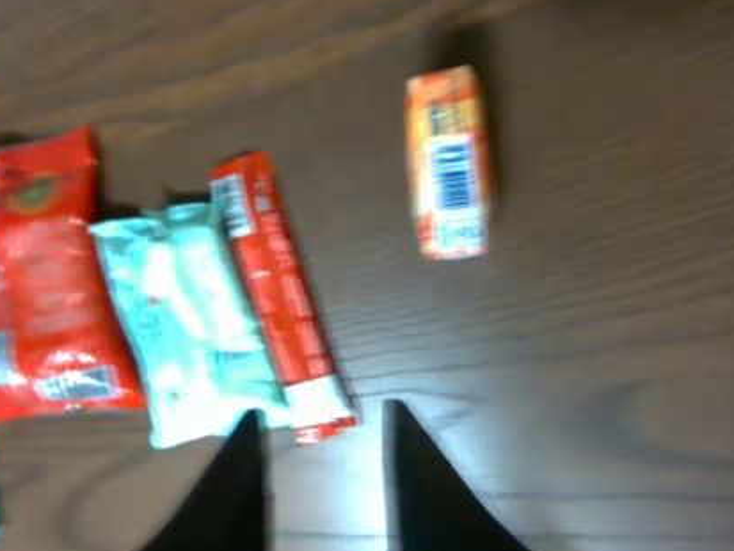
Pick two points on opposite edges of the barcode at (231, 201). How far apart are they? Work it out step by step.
Physical span: about 3.3 cm
Edge pixels: (225, 176), (239, 234)
Span in the image = sqrt((239 - 225)^2 + (234 - 176)^2) = 60 px
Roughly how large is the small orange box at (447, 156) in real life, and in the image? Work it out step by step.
Physical span: about 7.3 cm
Edge pixels: (440, 72), (457, 256)
Span in the image = sqrt((457 - 440)^2 + (256 - 72)^2) = 185 px
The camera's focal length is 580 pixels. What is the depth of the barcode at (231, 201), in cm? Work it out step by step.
Distance = focal length * physical span / span in the image = 580 * 3.3 / 60 = 31.9 cm
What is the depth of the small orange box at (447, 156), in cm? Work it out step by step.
Distance = focal length * physical span / span in the image = 580 * 7.3 / 185 = 22.9 cm
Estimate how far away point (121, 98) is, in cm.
32.7
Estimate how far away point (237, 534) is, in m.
0.06
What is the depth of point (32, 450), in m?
0.38
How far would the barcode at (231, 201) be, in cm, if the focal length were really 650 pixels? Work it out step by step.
Distance = focal length * physical span / span in the image = 650 * 3.3 / 60 = 35.8 cm
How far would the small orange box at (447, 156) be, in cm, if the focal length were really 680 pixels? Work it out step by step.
Distance = focal length * physical span / span in the image = 680 * 7.3 / 185 = 26.8 cm
